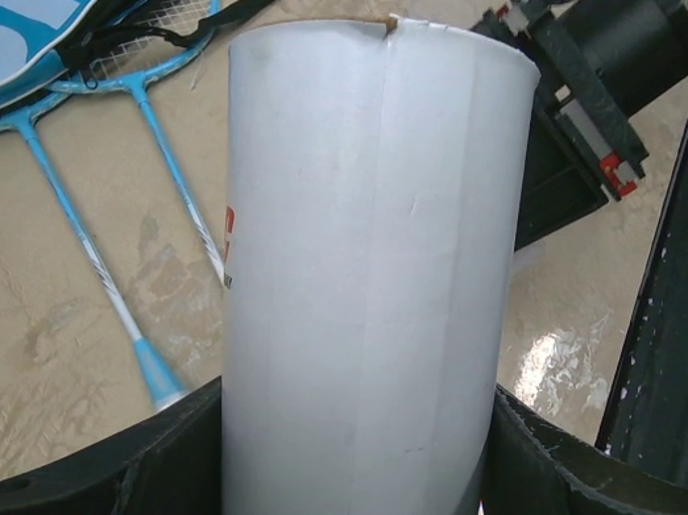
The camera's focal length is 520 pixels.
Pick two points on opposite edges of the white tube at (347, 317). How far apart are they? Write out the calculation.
Physical span: about 5.6 cm
Edges: (226, 314), (501, 321)
Apparent span = sqrt((501 - 226)^2 + (321 - 314)^2) = 275 px
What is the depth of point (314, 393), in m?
0.091
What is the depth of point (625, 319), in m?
0.353
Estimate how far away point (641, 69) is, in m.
0.214
